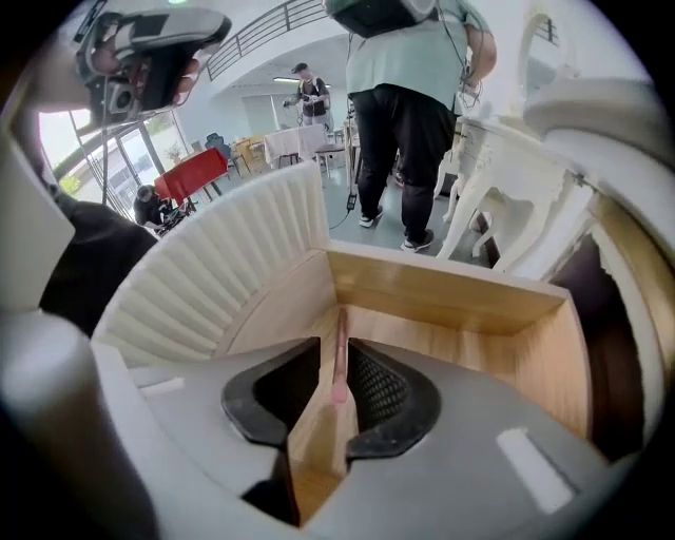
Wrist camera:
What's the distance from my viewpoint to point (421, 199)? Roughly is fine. 68 cm.
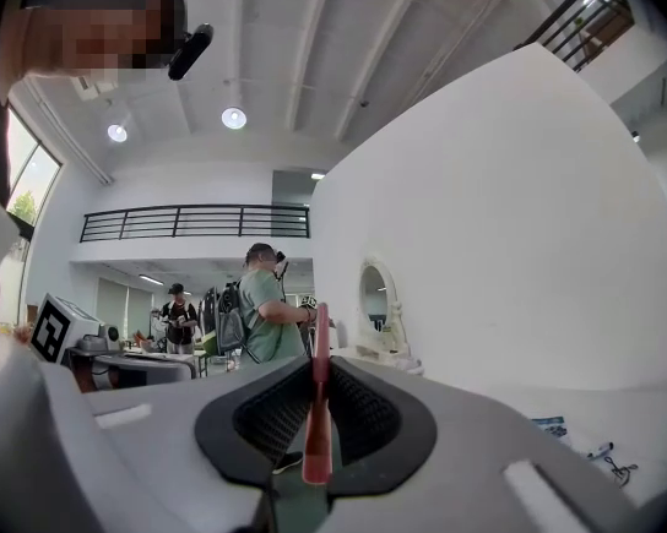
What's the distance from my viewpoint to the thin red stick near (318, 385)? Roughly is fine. 10 cm.
